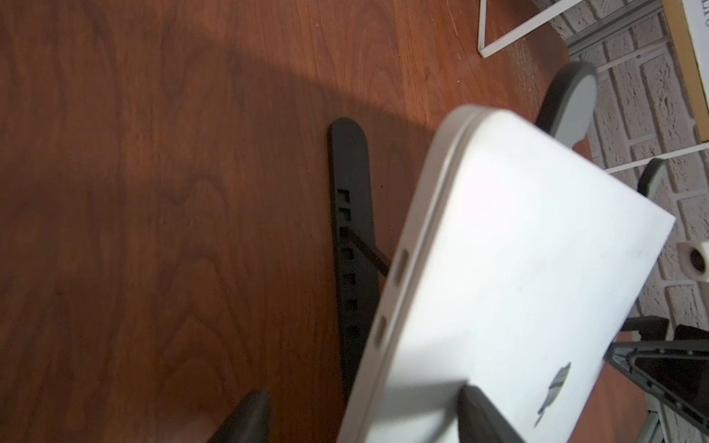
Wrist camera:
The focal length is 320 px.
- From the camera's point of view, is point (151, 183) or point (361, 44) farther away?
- Point (361, 44)
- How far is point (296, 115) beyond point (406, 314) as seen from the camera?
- 4.8 inches
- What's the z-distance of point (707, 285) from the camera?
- 10.3 inches
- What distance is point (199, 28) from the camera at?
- 6.4 inches
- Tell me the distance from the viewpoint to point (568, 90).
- 3.9 inches
